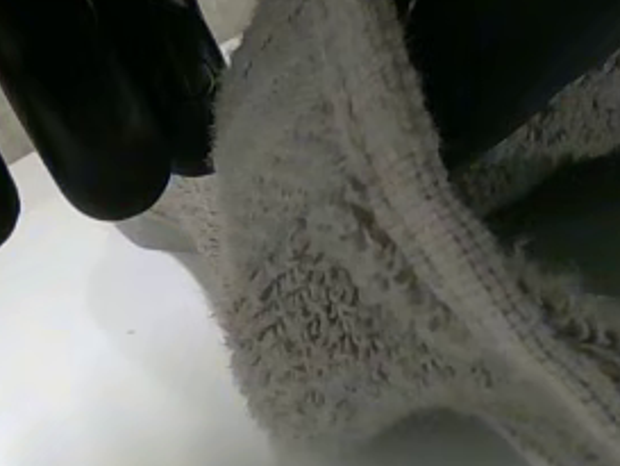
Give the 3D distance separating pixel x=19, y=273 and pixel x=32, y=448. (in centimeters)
16.1 centimeters

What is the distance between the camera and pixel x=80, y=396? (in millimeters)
278 millimeters

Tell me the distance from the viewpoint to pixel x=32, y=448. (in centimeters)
26.2 centimeters

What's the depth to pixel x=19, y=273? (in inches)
16.0 inches

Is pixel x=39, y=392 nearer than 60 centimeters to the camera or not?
Yes

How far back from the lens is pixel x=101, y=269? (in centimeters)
36.8 centimeters

